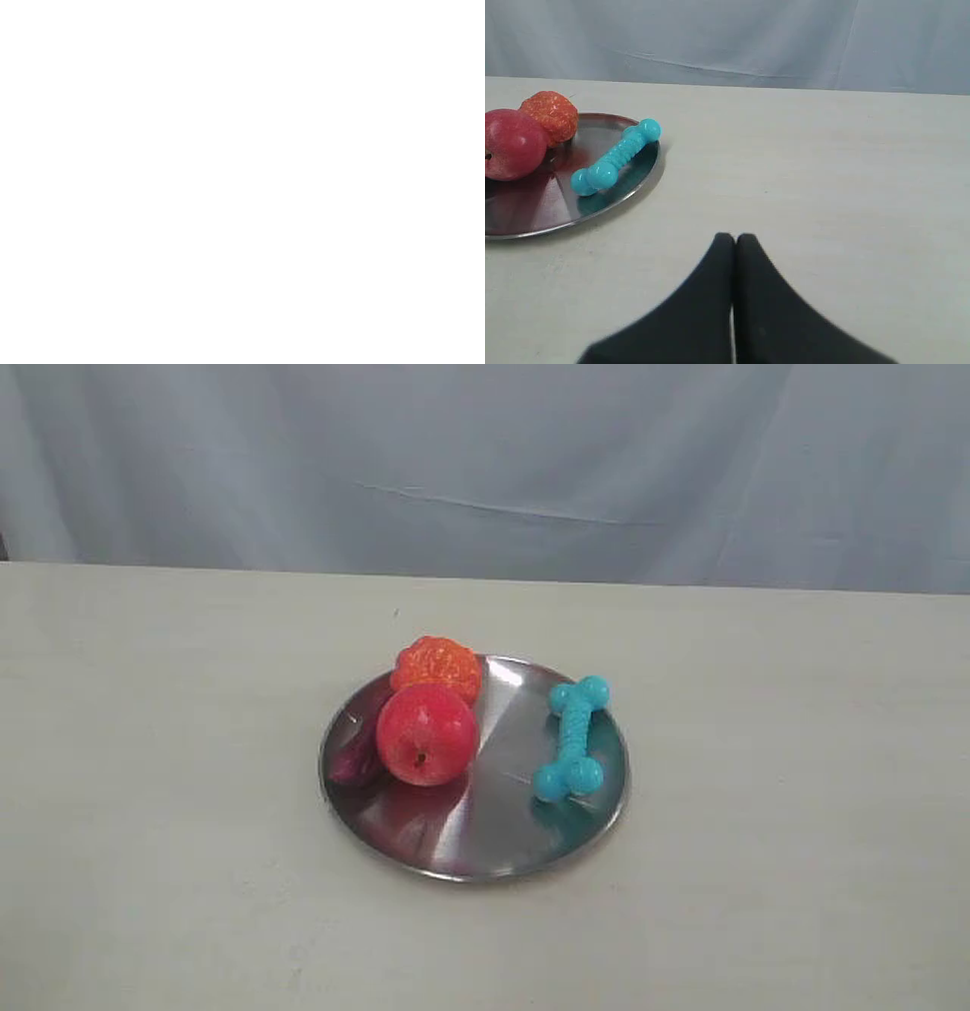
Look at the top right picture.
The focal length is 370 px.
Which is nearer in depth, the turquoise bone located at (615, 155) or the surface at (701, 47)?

turquoise bone located at (615, 155)

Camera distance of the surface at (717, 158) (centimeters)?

48.7

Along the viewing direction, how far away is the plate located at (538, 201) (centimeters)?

41.9

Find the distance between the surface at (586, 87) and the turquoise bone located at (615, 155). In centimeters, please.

32.1

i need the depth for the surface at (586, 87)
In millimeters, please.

701

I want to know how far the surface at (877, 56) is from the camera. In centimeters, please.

98.8

